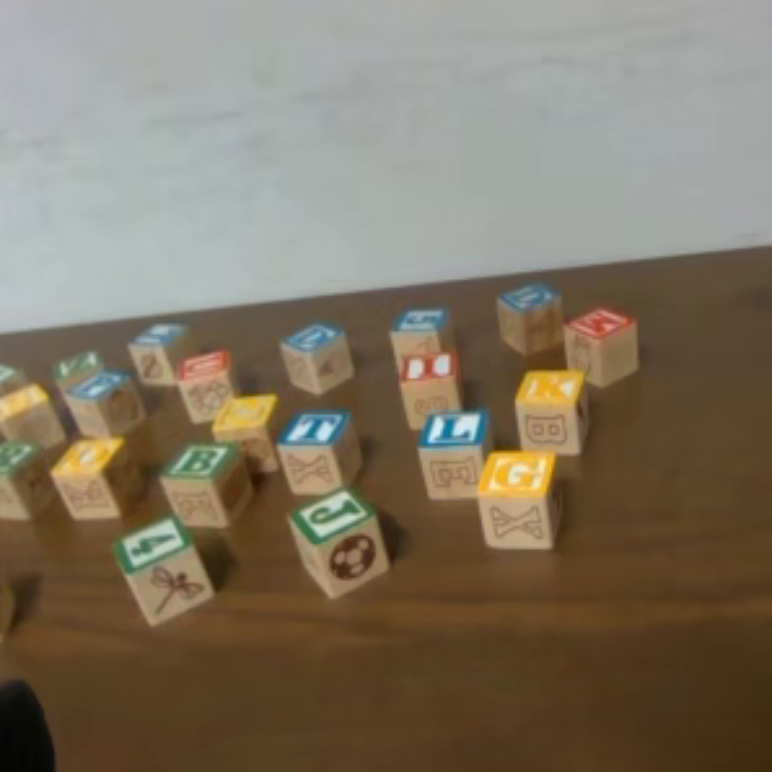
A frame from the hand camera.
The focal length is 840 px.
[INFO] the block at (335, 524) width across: 1.4 inches
